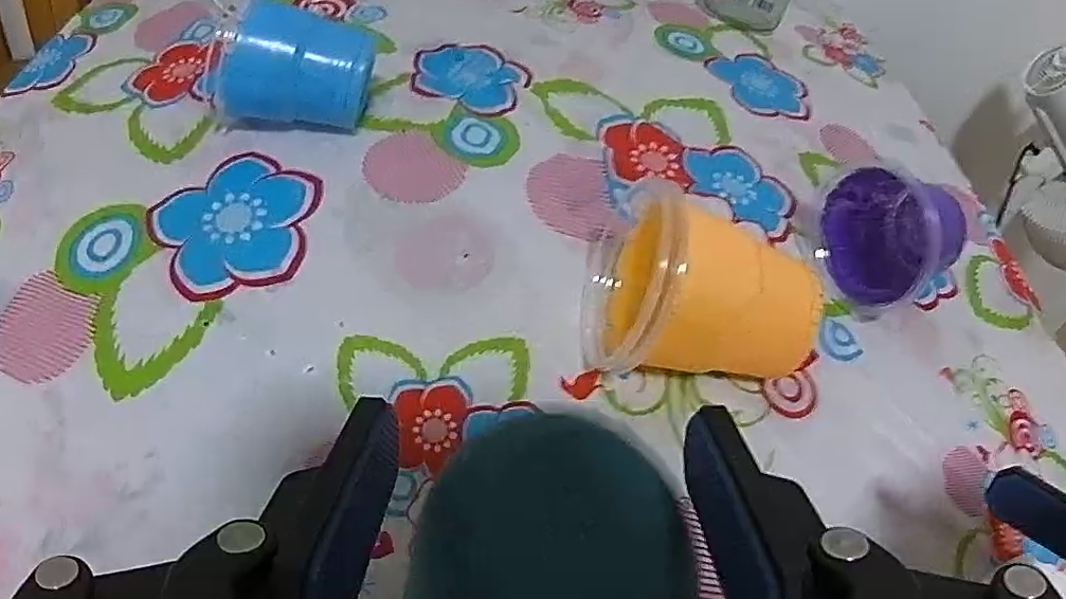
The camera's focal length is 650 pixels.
[request] In top-left-origin pixel coordinates, would checking whether the y of the orange cup at [680, 291] is below the y of the blue cup at [286, 67] numerically return true? Format: JSON
[reply] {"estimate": "no"}
[request] Coming at the orange cup at [680, 291] from the side opposite the blue cup at [286, 67]: is that the left or right in the camera image? Format: JSON
[reply] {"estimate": "right"}
[request] To push the orange cup at [680, 291] toward the purple cup at [891, 229], should I put my hand on the left or right side of the orange cup at [680, 291], as seen from the camera? Format: JSON
[reply] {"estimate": "left"}
[request] A person stands across from the camera looking straight at it. To that person, is the blue cup at [286, 67] on the left or right side of the purple cup at [891, 229]? Format: JSON
[reply] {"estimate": "right"}
[request] Reading the image from its top edge downward, does the orange cup at [680, 291] come before the blue cup at [286, 67]? Format: JSON
[reply] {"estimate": "no"}
